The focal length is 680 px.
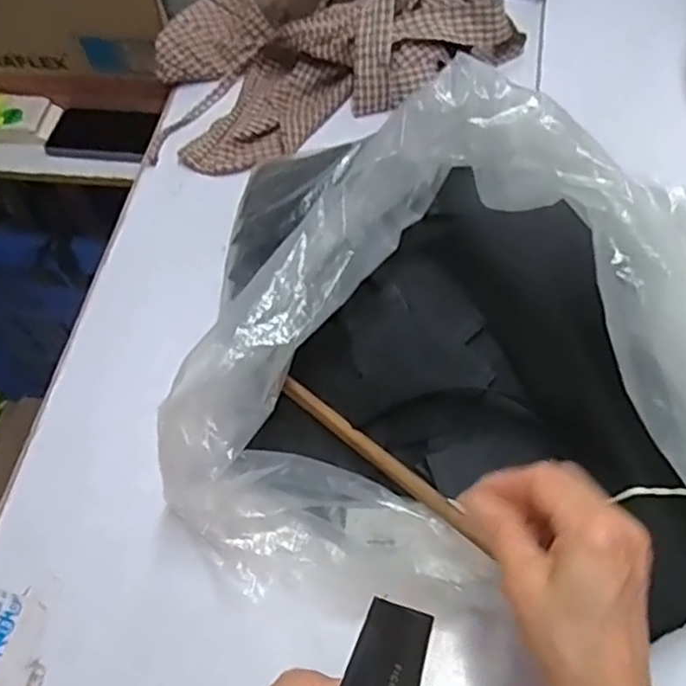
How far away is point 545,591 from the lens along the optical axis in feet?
0.96

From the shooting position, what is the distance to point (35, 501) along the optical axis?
0.51 meters

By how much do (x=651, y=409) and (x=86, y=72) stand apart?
73.8 cm

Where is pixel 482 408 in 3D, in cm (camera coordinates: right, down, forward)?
(10.1, 4.8, 49.0)

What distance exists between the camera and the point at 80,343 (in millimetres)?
594

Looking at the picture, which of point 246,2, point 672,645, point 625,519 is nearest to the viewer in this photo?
point 625,519

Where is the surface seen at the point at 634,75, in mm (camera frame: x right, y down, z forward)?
(288, -262, 682)

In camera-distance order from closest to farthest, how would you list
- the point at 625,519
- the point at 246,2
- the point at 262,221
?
the point at 625,519, the point at 262,221, the point at 246,2

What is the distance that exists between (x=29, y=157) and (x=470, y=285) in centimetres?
60.1

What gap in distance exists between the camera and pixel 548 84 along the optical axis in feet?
2.28

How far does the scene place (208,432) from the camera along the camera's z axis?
44.6 centimetres

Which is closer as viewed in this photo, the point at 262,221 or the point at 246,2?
the point at 262,221

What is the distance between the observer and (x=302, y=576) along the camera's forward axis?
1.503ft

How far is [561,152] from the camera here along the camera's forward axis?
43.4 cm

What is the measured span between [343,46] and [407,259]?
0.992 ft

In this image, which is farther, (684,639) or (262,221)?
(262,221)

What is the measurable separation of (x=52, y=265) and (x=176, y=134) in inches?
18.02

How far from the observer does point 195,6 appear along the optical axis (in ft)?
2.54

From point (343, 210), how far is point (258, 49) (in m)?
0.39

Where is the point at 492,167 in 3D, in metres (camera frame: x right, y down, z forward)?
(0.098, -0.114, 0.452)

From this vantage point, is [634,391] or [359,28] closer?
[634,391]

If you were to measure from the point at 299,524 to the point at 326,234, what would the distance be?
19.4 centimetres

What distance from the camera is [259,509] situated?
1.507 ft
